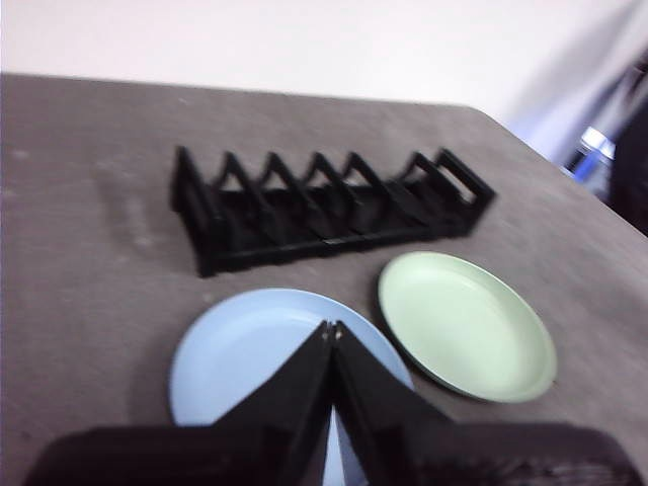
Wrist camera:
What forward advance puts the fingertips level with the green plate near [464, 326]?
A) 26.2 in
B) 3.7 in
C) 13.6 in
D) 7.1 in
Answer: C) 13.6 in
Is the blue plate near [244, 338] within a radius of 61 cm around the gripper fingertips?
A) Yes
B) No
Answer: A) Yes
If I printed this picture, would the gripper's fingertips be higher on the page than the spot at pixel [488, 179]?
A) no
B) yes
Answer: A) no
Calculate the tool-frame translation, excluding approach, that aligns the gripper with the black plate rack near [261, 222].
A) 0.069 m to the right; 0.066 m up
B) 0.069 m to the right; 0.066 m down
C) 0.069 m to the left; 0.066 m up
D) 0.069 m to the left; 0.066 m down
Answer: D) 0.069 m to the left; 0.066 m down
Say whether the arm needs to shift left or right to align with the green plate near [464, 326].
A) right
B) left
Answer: A) right
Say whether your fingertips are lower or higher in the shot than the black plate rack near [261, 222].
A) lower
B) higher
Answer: A) lower
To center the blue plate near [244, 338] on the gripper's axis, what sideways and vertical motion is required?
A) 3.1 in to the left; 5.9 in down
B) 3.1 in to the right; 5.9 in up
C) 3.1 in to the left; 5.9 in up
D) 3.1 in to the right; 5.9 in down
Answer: A) 3.1 in to the left; 5.9 in down
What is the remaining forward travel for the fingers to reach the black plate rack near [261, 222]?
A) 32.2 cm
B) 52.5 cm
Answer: A) 32.2 cm
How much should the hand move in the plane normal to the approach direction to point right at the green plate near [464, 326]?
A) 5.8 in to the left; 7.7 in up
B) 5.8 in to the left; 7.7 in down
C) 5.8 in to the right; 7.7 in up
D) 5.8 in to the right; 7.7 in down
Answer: D) 5.8 in to the right; 7.7 in down
